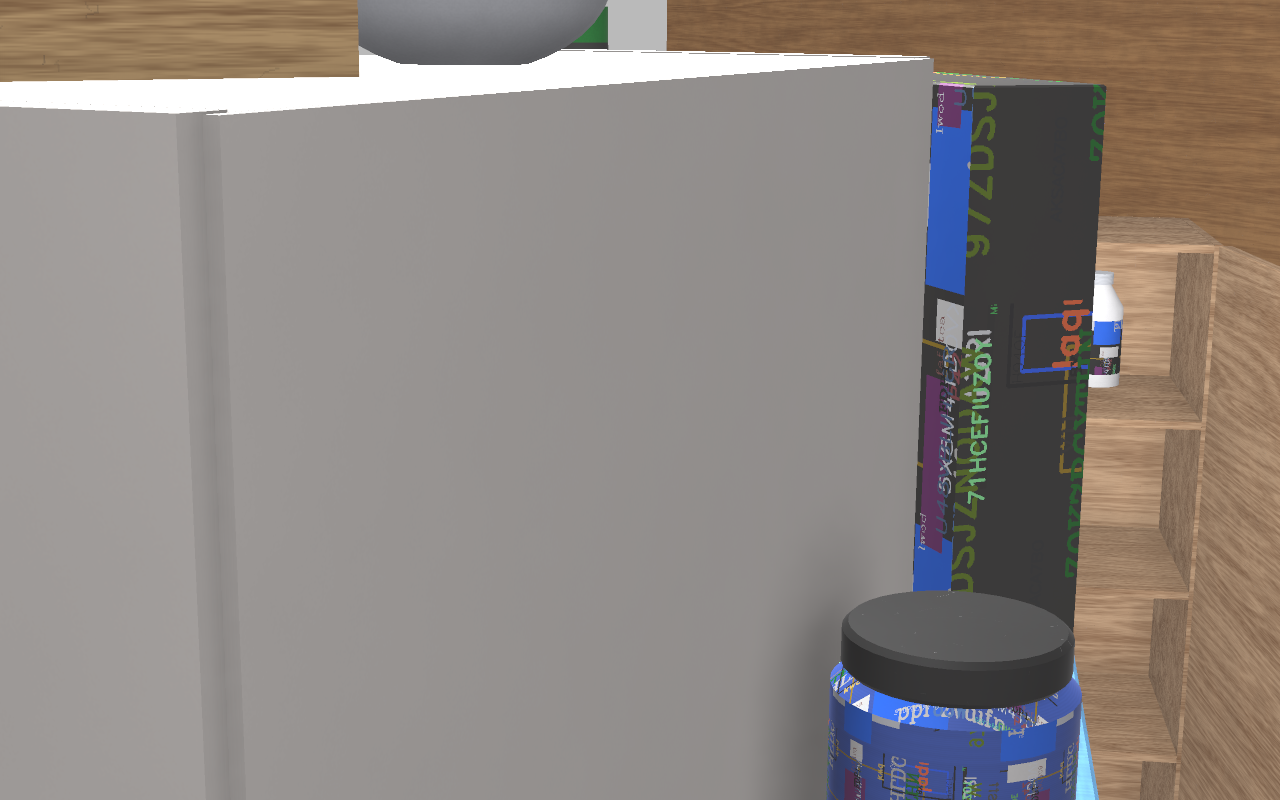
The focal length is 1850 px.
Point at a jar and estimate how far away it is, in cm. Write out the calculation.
Position in the image: (953, 701)
Opposite edges: (830, 695), (1081, 695)
Apparent span = 1081 - 830 = 251 px
Physical span ≈ 7.8 cm
Distance from the camera = focal length · physical span / apparent span = 1850 · 7.8 / 251 = 57.5 cm
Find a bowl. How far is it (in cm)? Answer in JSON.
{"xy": [472, 29], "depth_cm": 52.5}
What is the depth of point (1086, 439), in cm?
228.7
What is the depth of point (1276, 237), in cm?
445.7
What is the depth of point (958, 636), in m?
0.577
